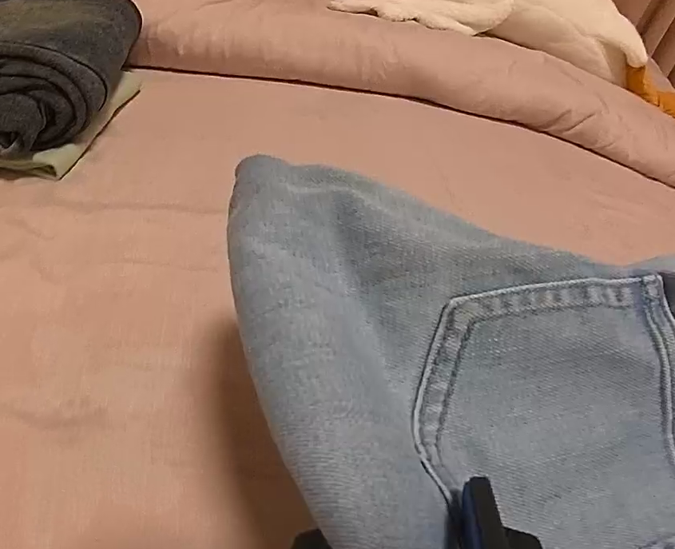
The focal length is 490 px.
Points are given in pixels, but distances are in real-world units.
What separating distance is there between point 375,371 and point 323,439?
29 millimetres

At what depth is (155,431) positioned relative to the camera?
21.9 cm

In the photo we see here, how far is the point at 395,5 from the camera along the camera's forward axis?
61.4 centimetres

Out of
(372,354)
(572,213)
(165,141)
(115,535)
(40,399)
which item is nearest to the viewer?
(372,354)

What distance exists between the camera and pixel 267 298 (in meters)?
0.123

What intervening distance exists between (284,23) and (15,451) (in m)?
0.500

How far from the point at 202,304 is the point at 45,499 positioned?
0.464 ft

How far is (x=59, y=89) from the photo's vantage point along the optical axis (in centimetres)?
32.3

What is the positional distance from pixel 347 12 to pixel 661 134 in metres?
0.496

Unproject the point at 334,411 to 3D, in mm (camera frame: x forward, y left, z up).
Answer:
(105, 1, -30)

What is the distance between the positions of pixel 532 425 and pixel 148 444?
0.175 metres

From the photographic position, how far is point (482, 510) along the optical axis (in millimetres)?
94

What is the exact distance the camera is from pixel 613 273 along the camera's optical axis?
0.143 meters

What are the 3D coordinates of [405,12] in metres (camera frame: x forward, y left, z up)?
(0.612, -0.076, 0.370)

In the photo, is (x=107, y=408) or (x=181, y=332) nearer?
(x=107, y=408)

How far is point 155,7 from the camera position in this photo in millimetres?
475

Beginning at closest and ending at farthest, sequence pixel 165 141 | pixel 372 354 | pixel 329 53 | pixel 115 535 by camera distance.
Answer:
pixel 372 354
pixel 115 535
pixel 165 141
pixel 329 53

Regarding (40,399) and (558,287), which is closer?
(558,287)

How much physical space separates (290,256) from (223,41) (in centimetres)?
46.5

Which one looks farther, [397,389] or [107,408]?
[107,408]

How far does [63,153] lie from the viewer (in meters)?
0.352

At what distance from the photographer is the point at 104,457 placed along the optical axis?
0.204 metres

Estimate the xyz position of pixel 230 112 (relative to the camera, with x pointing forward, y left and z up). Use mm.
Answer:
(465, 110, 163)
